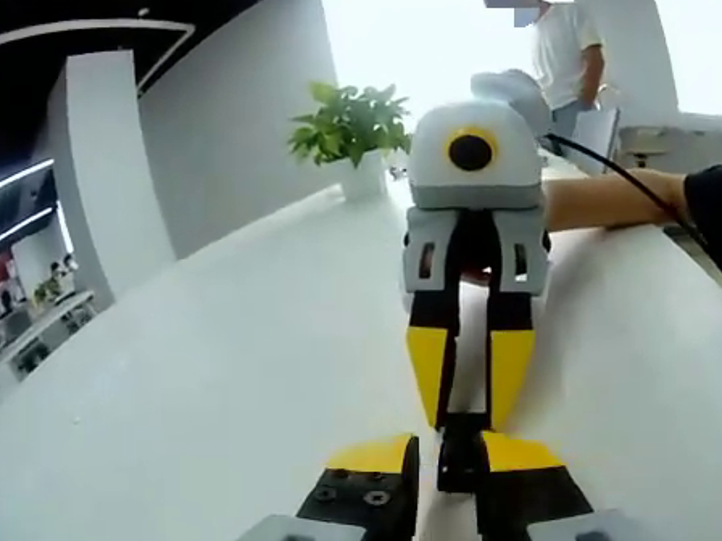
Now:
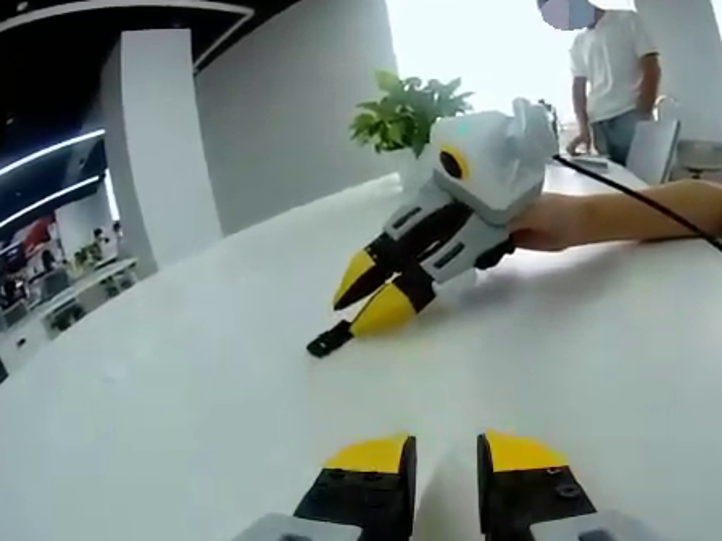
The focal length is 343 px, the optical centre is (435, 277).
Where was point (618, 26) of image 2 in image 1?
[561, 19]
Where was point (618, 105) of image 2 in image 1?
[560, 97]
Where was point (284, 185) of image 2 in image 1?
[231, 205]
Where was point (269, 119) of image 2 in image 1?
[213, 138]
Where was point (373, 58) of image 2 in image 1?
[312, 69]
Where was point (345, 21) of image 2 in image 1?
[284, 33]
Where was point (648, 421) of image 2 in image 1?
[592, 423]
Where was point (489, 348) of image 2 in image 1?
hidden
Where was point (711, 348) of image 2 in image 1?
[658, 339]
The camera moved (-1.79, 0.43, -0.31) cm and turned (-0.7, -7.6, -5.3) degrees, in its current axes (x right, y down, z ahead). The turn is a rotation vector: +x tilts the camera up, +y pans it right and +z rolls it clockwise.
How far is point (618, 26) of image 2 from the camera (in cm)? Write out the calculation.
In image 1: (561, 19)
Lens distortion: too large to triangulate
Depth ≈ 97.9 cm
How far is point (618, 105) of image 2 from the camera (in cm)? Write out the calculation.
In image 1: (560, 97)
Lens distortion: too large to triangulate
Depth ≈ 116.2 cm
